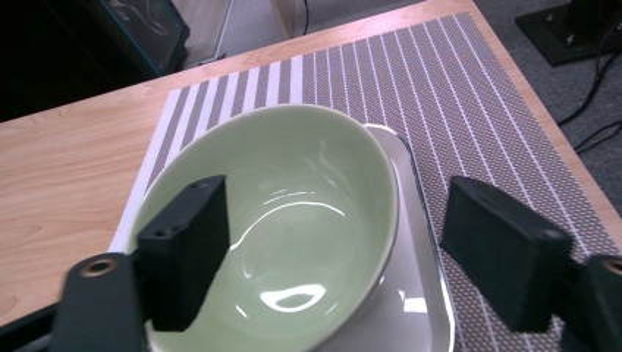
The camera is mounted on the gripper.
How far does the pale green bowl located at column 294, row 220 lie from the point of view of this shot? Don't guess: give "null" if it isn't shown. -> 0.190 metres.
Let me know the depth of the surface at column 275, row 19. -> 1.739 metres.
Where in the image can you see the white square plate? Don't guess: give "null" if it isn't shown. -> column 427, row 286
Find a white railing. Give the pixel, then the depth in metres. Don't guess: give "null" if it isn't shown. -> null
